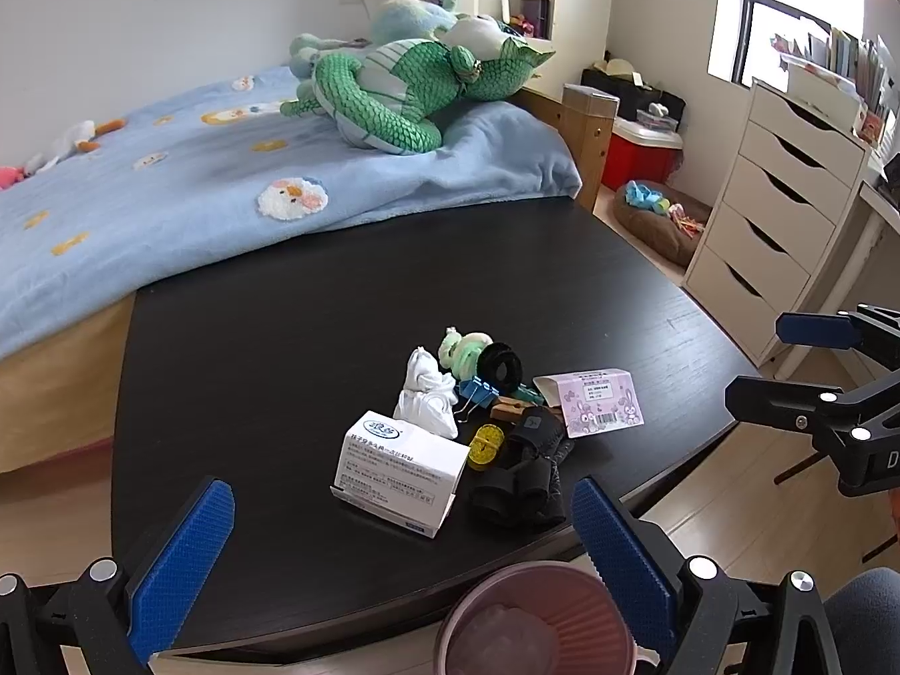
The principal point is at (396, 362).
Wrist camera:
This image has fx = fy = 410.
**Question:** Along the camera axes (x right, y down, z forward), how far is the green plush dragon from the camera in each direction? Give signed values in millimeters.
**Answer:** (-30, -372, 478)

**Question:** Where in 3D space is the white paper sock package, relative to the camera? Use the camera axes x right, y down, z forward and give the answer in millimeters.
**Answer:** (-2, 54, 212)

